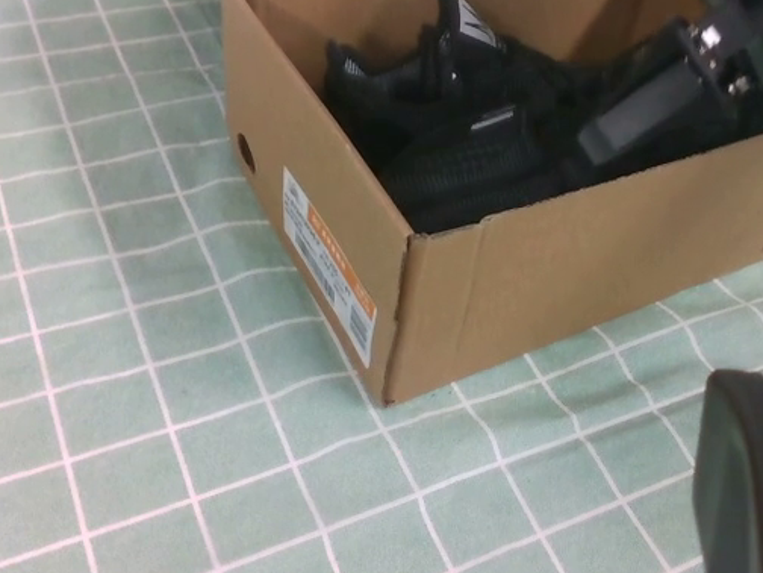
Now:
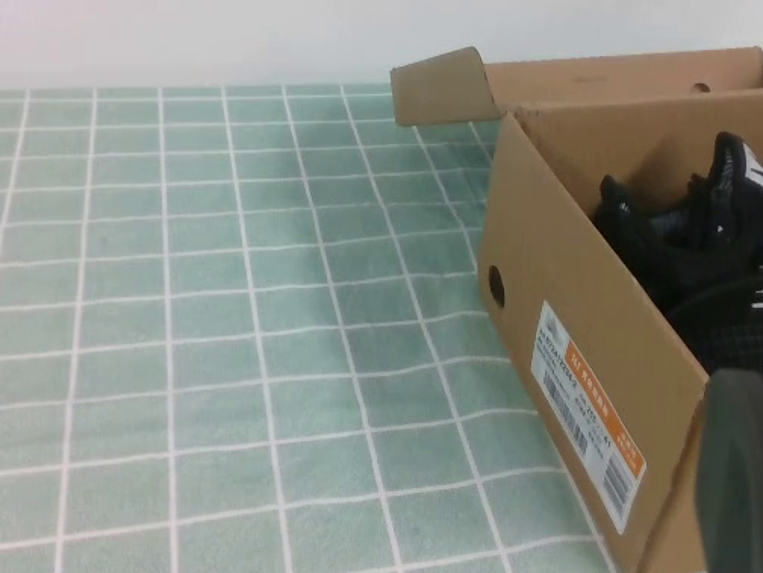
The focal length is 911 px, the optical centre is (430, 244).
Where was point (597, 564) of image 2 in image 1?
[351, 395]
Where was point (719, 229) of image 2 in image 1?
[453, 76]
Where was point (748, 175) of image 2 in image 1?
[462, 29]
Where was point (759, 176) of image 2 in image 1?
[473, 29]
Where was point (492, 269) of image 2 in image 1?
[240, 136]
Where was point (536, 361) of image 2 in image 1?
[287, 222]
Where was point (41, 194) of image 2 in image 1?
out of view
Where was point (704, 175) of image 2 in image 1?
[433, 24]
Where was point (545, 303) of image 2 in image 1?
[285, 169]
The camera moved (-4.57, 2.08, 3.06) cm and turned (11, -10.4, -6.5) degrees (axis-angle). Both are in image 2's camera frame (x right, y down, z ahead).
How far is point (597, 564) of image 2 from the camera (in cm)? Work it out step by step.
In image 1: (351, 395)
Lens distortion: small
With the camera's turn undone = (351, 395) rotated by (-11, 10.4, 6.5) degrees = (489, 582)
Shift in x = 489 - 597 = -108 px
Pixels from centre = 489 - 430 = 59 px
Depth = (focal length * move right - pixels from centre * move ahead) / shift = (911 * (-4.57) - 59 * 3.06) / (-108) = (-4163.27 - 180.54) / (-108) = -4343.81 / (-108) = 40.2 cm
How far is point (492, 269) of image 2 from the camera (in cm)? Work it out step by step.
In image 1: (240, 136)
Lens distortion: small
With the camera's turn undone = (240, 136) rotated by (-11, 10.4, 6.5) degrees = (412, 301)
Shift in x = 412 - 492 = -80 px
Pixels from centre = 412 - 430 = -18 px
Depth = (focal length * move right - pixels from centre * move ahead) / shift = (911 * (-4.57) - (-18) * 3.06) / (-80) = (-4163.27 - (-55.08)) / (-80) = -4108.19 / (-80) = 51.4 cm
